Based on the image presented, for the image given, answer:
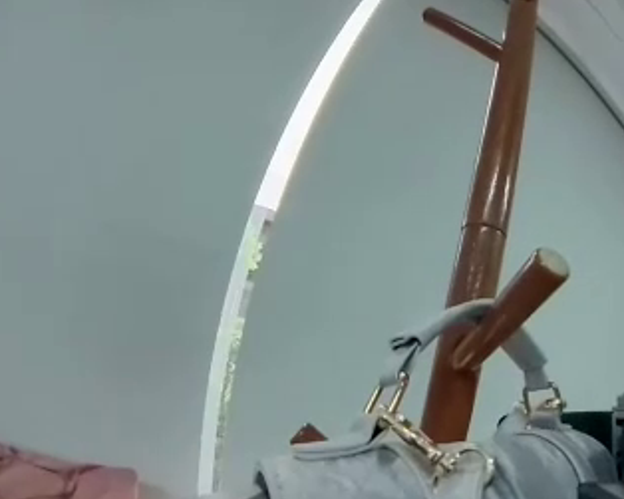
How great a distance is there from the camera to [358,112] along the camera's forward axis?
27.01 inches

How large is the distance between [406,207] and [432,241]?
9.5 cm

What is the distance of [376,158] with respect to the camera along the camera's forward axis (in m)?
0.669

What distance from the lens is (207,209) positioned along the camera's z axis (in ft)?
1.949

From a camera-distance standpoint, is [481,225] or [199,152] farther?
[199,152]

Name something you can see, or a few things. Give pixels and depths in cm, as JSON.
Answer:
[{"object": "short wooden peg", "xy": [523, 295], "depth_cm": 9.8}]

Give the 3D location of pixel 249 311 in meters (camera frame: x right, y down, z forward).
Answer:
(-0.114, 0.106, 0.563)

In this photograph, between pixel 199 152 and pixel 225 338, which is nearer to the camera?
pixel 225 338

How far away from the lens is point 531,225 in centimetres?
73.6

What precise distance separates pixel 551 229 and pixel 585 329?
0.394 meters

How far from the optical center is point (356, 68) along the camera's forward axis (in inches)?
28.05

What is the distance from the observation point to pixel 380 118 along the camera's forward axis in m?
0.692

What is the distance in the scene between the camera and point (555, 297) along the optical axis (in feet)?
2.329

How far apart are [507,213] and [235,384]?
20.47 inches

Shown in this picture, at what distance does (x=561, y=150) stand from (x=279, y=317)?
41.73 inches

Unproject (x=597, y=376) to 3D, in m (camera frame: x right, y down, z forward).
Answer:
(1.040, 0.425, 0.702)

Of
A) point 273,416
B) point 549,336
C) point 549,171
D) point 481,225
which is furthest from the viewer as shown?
point 549,171

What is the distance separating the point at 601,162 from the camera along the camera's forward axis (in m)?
0.900
